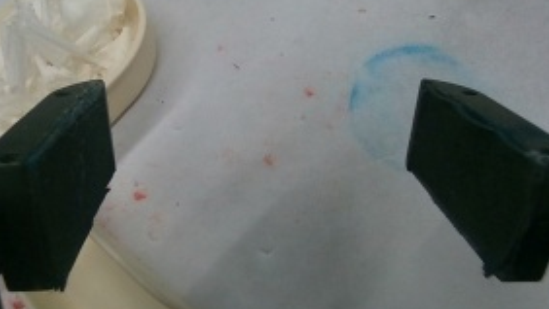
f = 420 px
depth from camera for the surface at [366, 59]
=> 15.5 centimetres
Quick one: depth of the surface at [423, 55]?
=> 15.2 centimetres
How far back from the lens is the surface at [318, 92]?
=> 15.2 centimetres
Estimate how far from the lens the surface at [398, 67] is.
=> 15.1 centimetres
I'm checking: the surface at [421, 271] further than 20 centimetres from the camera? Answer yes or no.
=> No
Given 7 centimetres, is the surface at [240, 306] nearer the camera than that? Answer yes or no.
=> No
